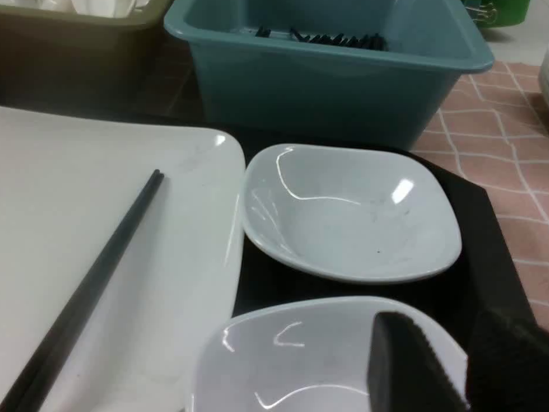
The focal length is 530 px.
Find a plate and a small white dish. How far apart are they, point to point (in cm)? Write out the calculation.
Plate: at (9, 184), depth ≈ 35.2 cm
Small white dish: at (347, 209), depth ≈ 36.1 cm
Offset in the image plane ≈ 22.6 cm
Depth offset = 36.1 - 35.2 = 0.9 cm
Total distance = √(offset in the image plane² + depth offset²) = √(22.6² + 0.9²) = 22.6 cm
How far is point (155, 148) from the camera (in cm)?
39.2
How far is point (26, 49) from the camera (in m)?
0.390
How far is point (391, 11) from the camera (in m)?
0.588
